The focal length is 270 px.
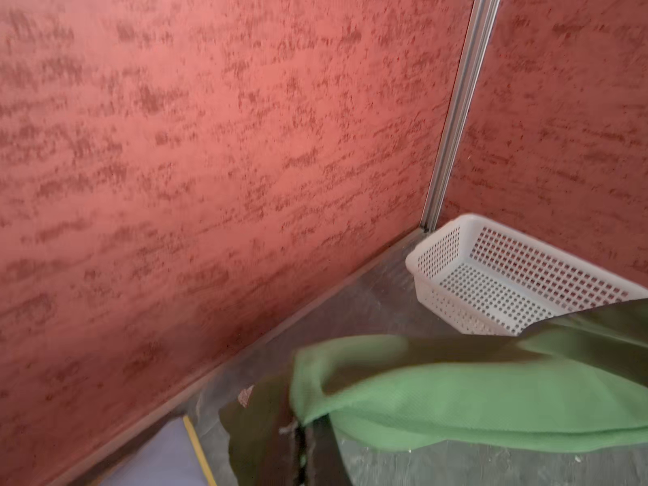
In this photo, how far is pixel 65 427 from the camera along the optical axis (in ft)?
1.194

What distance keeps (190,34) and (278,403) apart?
31.1 cm

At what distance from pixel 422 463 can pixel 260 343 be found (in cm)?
32.1

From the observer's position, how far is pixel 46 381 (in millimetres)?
314

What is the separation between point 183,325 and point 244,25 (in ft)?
1.285

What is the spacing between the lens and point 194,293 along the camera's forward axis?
0.404 meters

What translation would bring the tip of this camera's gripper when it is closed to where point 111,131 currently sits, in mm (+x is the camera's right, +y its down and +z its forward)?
(-196, -151, 153)

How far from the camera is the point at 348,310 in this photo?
60.8cm

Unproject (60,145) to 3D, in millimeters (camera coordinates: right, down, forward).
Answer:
(-237, -82, 226)

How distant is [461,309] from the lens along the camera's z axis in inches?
20.25

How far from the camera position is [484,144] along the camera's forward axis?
2.222 ft

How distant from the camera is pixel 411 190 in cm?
72.9

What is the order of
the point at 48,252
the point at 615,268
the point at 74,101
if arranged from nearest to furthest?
the point at 74,101
the point at 48,252
the point at 615,268

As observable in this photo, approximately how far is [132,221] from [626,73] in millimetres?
762

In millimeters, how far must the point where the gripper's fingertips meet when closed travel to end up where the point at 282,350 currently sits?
472

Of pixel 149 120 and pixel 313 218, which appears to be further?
pixel 313 218

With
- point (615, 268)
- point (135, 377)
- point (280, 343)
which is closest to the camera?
point (135, 377)

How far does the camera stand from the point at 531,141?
60.9 centimetres

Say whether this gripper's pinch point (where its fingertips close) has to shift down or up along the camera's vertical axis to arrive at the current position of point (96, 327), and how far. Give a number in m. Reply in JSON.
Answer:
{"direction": "down", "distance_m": 0.050}

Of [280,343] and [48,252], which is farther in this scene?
[280,343]

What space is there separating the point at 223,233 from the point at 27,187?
20.6 cm

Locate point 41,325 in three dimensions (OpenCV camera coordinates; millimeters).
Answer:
(-318, 86, 282)

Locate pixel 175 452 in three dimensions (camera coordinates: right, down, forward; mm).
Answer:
(-205, 268, 361)

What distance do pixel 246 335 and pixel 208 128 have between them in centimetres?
38.3

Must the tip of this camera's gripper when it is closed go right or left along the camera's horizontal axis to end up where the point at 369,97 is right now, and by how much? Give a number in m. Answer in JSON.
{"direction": "right", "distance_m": 0.082}

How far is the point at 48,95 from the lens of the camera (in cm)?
20.7

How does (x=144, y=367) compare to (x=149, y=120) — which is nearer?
(x=149, y=120)
